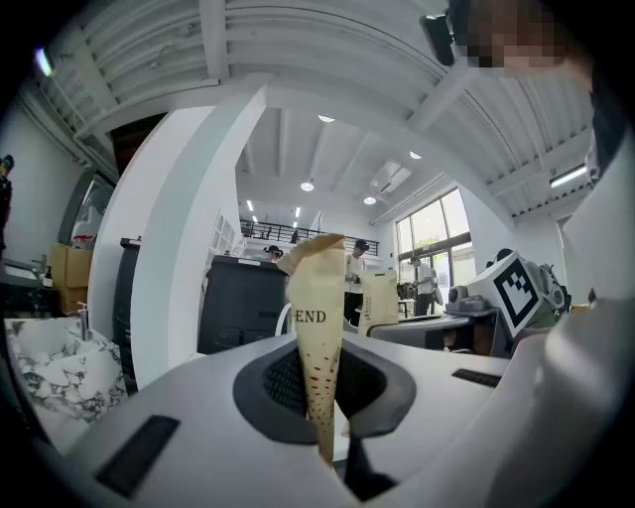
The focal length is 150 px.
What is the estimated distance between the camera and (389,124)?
41.43 inches

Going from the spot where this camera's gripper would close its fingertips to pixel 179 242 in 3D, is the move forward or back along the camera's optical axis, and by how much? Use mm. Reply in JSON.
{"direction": "forward", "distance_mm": 328}

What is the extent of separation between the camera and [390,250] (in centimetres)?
649.5

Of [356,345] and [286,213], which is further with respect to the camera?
[286,213]

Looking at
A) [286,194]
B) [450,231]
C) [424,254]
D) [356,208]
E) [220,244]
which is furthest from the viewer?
[356,208]

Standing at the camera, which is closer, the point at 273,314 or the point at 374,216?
the point at 273,314

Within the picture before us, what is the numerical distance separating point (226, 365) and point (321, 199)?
7051mm

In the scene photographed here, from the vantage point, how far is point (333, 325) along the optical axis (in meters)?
0.072

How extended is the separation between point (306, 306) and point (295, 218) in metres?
6.982

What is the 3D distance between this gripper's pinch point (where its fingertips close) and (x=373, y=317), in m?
0.081

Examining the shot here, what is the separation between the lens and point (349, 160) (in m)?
4.749

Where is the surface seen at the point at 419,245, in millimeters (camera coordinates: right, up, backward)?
(4044, 414, -5251)

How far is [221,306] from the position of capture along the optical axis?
2.562ft

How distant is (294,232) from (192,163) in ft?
20.398

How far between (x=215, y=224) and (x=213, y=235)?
0.540 ft

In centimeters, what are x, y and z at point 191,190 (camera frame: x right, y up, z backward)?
(-50.9, 26.6, -48.0)

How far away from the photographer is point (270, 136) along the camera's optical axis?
419.3cm

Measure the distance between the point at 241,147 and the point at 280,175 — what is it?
5869 mm

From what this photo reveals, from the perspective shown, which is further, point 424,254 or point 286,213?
point 286,213

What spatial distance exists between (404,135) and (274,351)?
6.117 ft

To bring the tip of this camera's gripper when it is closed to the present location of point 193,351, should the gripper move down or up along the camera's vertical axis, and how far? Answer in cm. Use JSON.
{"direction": "down", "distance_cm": 40.4}

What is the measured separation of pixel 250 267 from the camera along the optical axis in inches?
34.65

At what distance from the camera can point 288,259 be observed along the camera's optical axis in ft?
0.288

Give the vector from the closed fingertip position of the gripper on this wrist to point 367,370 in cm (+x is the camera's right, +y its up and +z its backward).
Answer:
(1.6, -0.1, 5.1)

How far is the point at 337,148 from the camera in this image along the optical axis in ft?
14.385

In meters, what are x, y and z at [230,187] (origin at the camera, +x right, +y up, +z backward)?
(-1.670, 1.344, -2.533)

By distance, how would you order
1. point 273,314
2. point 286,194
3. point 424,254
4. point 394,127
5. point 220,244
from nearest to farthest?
1. point 273,314
2. point 394,127
3. point 220,244
4. point 424,254
5. point 286,194
